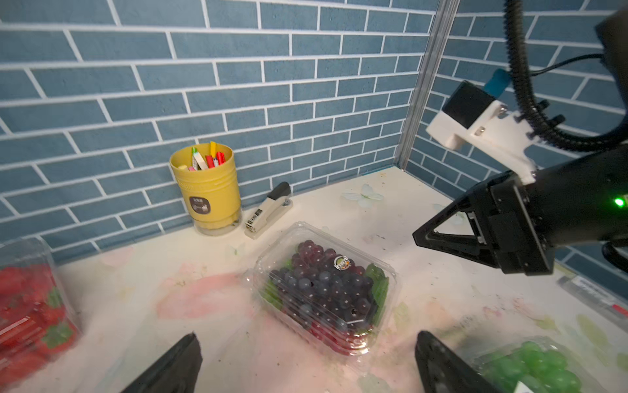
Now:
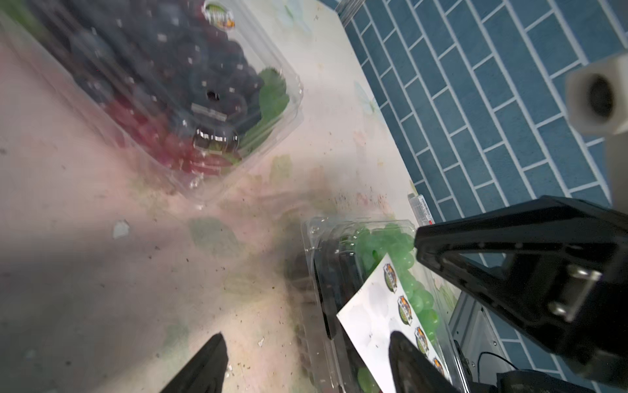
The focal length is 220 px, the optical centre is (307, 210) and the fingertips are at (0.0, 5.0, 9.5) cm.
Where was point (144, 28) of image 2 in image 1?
[318, 289]
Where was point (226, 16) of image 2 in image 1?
[344, 261]
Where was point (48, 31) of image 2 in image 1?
[291, 311]
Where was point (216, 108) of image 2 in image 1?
[357, 316]
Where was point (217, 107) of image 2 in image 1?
[357, 315]
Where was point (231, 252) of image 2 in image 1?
out of view
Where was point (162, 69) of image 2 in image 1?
[328, 304]
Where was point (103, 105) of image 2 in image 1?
[307, 329]
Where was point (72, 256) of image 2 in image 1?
out of view
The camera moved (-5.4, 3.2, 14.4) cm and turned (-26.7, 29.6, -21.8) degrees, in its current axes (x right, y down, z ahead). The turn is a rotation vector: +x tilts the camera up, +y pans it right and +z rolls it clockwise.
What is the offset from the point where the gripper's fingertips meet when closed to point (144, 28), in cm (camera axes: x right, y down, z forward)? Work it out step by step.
Match in image 1: (318, 289)
Lens distortion: small, but non-square pixels can throw off triangulation
Depth ≈ 12.5 cm
Right of the camera ≈ -9.2 cm
Down from the camera ≈ -9.7 cm
Offset = (right, down, depth) − fingertips = (-9.2, -9.7, 12.5) − (0.0, 5.0, 9.5) = (-9.2, -14.7, 3.0) cm
Between the fingers? no
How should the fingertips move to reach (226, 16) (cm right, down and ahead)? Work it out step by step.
Match in image 1: (344, 261)
Lens distortion: small, but non-square pixels can throw off triangulation
Depth ≈ 16.3 cm
Right of the camera ≈ -6.0 cm
Down from the camera ≈ -13.4 cm
Offset = (right, down, depth) − fingertips = (-6.0, -13.4, 16.3) − (0.0, 5.0, 9.5) = (-6.0, -18.4, 6.8) cm
Between the fingers? no
